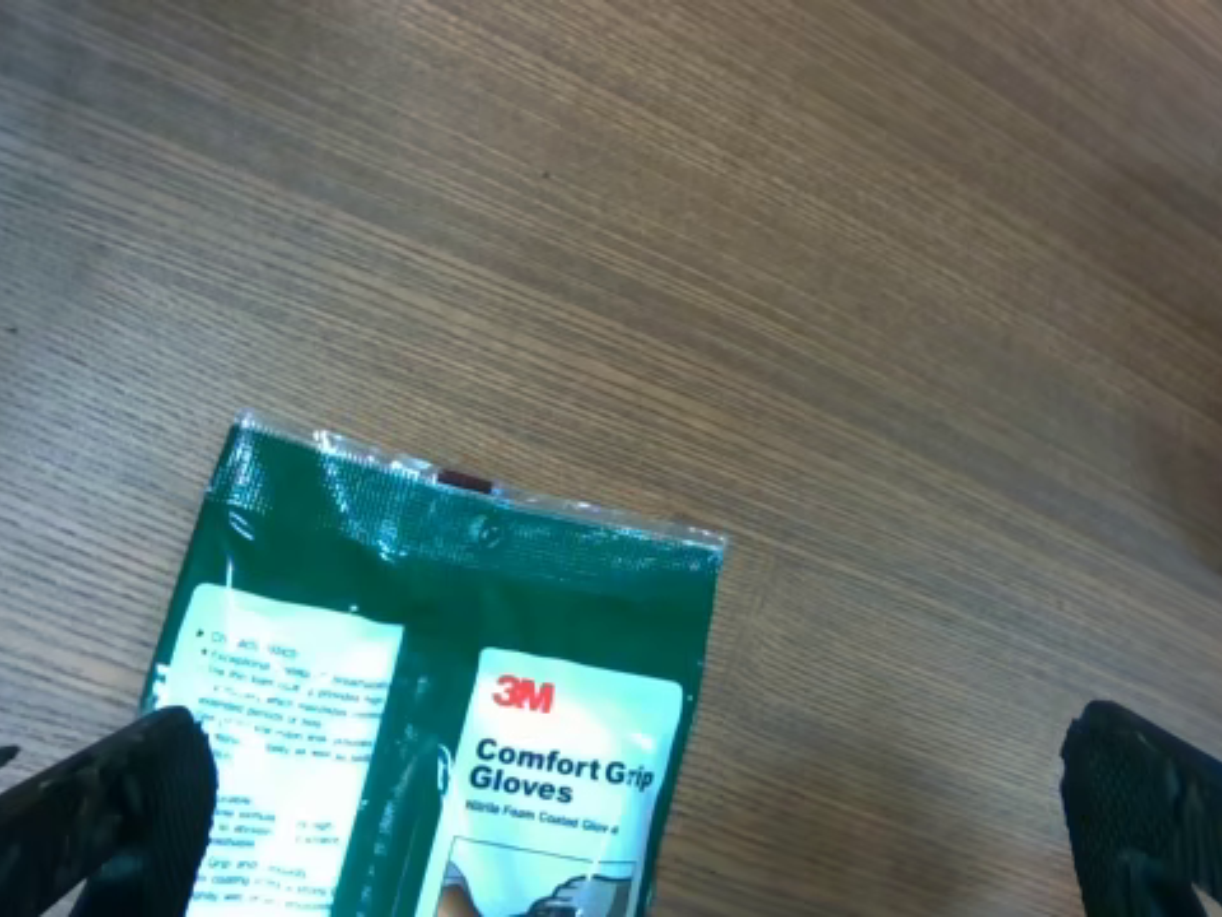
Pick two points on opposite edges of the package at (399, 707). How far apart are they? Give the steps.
Physical span: about 13.7 cm
Endpoints: (160, 650), (677, 773)
Apparent span = sqrt((677 - 160)^2 + (773 - 650)^2) = 531 px
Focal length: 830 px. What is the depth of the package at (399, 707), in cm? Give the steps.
Distance from the camera = focal length * physical span / apparent span = 830 * 13.7 / 531 = 21.4 cm
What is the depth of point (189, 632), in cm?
19.8
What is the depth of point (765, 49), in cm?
27.3
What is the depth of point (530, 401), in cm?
23.7
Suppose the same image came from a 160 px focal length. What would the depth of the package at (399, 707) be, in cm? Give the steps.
Distance from the camera = focal length * physical span / apparent span = 160 * 13.7 / 531 = 4.1 cm
